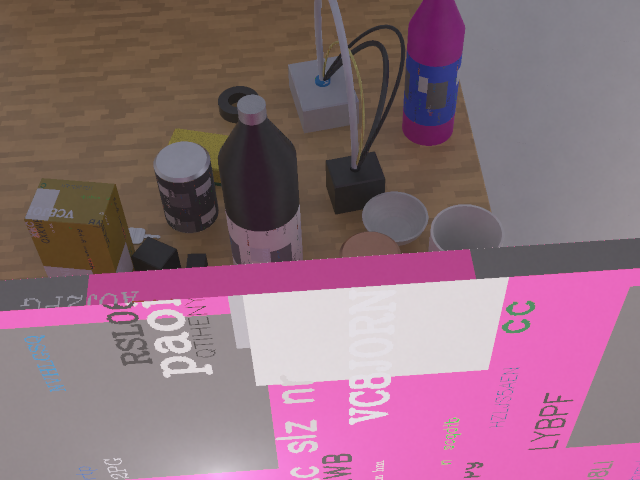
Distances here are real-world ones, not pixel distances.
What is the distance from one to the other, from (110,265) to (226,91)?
1.324 ft

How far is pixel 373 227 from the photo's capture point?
1.254 m

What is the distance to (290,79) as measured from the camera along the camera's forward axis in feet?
4.644

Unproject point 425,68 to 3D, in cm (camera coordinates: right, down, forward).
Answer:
(14.2, -23.1, 125.0)

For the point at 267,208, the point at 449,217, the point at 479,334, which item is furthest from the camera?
the point at 449,217

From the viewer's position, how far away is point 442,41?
121.4 cm

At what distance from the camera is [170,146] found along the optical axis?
3.993 feet

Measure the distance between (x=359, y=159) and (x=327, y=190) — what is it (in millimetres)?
89

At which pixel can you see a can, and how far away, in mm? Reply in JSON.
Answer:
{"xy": [186, 186], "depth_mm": 1188}

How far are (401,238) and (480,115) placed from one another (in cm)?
143.7

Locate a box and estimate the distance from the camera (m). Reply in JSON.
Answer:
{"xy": [79, 228], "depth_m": 1.078}

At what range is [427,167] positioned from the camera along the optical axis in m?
1.333

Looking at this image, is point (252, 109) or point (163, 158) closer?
point (252, 109)

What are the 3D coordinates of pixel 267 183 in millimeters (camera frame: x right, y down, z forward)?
(-57, -61, 1004)

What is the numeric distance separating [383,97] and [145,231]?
37.1 centimetres

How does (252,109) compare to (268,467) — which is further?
(252,109)

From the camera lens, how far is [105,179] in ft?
4.374

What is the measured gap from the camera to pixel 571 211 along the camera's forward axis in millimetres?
2369

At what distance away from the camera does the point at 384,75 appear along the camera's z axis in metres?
1.246
